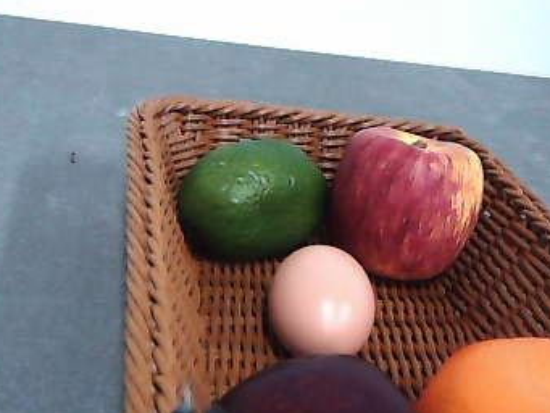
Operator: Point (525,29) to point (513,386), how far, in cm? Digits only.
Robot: 62.3
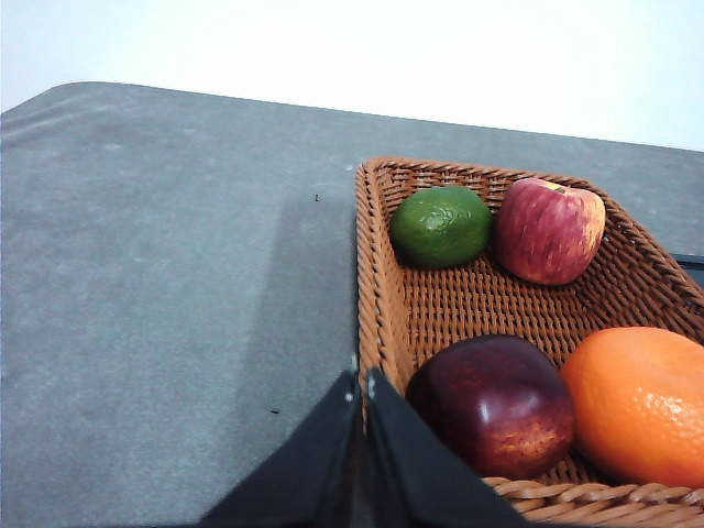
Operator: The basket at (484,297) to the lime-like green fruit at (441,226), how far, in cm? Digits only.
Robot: 5.9
